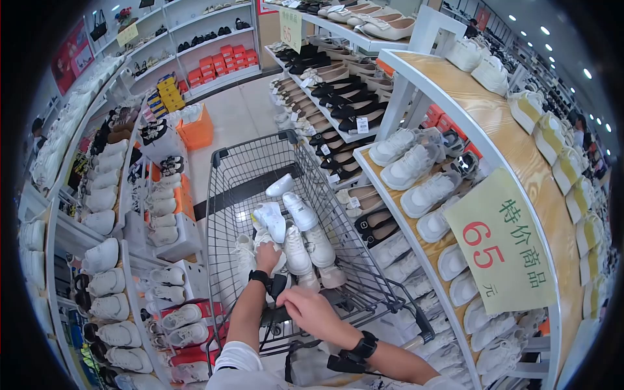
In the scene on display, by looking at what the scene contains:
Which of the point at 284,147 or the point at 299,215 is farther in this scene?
the point at 284,147

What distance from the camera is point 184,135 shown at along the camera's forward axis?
4.622 ft

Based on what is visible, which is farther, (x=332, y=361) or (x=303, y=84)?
(x=303, y=84)

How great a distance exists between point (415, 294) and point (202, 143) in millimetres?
2007

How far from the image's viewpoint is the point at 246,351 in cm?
22.4

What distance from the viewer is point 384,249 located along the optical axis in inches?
31.85

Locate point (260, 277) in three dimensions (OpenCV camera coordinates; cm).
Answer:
(-15.6, 18.8, 47.4)

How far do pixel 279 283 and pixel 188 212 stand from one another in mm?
1112

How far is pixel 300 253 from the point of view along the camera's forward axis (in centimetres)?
72.7

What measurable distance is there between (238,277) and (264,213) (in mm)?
284

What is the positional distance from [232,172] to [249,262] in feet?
1.390

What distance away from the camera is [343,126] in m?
0.704

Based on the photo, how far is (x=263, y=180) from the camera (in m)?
1.601

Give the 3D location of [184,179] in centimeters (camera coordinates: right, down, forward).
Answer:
(-109.5, -19.9, 131.5)

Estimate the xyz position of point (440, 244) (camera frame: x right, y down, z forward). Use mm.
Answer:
(387, 131, 556)

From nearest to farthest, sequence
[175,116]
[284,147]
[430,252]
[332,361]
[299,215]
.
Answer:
[332,361] → [430,252] → [299,215] → [284,147] → [175,116]

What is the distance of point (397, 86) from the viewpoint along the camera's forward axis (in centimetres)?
53.9

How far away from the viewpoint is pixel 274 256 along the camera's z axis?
1.841 feet

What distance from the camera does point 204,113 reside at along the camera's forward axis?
4.830ft

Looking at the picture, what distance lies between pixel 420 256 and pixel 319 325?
0.410 metres

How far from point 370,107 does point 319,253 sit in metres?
0.617

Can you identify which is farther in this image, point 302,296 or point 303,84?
point 303,84

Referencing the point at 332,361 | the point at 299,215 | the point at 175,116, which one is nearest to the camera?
the point at 332,361
